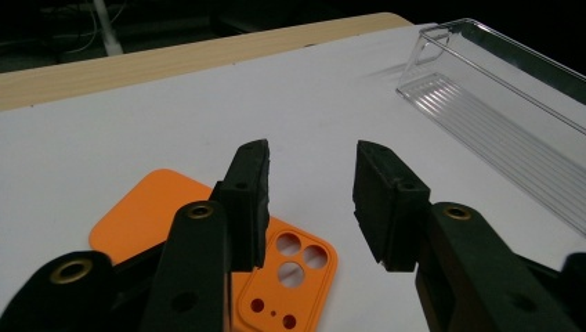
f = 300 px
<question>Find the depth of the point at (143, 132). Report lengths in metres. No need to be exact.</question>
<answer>0.26 m</answer>
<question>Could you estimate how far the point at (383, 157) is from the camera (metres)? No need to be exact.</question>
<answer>0.09 m</answer>
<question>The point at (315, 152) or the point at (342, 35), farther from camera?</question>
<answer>The point at (342, 35)</answer>
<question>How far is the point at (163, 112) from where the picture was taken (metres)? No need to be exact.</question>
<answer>0.29 m</answer>
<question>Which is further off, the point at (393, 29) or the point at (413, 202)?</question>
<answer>The point at (393, 29)</answer>
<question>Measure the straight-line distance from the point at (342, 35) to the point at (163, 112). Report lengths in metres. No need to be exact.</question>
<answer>0.34 m</answer>
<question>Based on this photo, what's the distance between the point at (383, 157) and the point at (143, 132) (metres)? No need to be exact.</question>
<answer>0.24 m</answer>
